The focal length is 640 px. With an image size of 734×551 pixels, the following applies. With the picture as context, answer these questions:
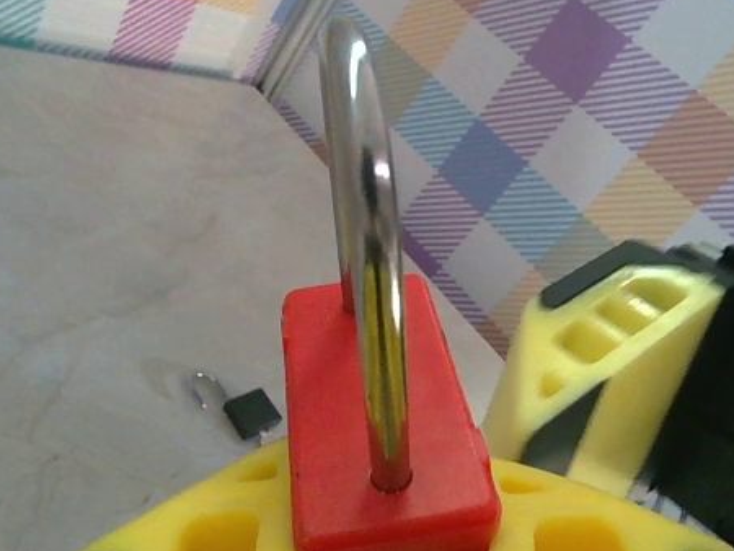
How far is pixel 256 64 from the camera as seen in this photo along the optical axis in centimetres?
92.0

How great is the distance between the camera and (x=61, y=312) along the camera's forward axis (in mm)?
430

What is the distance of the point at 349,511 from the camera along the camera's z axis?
6.2 centimetres

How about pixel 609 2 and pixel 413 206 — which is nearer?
pixel 609 2

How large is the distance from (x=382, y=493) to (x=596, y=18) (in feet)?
2.431

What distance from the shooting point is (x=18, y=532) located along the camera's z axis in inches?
12.69

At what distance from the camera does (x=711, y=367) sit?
5.81 inches

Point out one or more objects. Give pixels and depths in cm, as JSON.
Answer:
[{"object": "small black-headed key", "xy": [253, 414], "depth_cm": 44.5}, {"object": "padlock", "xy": [387, 450], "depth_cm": 6.2}]

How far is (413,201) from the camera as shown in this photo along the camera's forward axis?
2.796 feet

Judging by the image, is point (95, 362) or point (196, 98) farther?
point (196, 98)

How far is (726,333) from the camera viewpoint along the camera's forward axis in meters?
0.143

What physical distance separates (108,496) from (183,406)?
82 mm

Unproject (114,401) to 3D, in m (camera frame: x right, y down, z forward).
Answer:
(-0.155, 0.078, 0.404)

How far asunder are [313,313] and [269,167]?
676 millimetres

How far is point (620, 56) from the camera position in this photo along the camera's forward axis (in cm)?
68.0

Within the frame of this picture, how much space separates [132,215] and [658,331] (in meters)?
0.492

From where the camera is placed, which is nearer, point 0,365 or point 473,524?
point 473,524

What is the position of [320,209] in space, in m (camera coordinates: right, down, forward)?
(-0.053, -0.076, 0.735)
